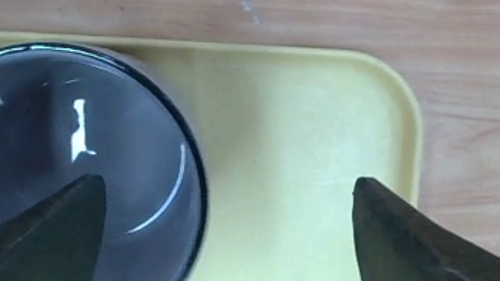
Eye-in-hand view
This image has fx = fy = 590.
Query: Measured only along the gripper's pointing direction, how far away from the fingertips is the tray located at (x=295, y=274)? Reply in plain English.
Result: The along-axis distance from the fingertips to the tray located at (x=295, y=274) works out to 33mm.
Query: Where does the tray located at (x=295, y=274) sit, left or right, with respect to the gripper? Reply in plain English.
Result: Compared with the jaws, the tray located at (x=295, y=274) is off to the right.
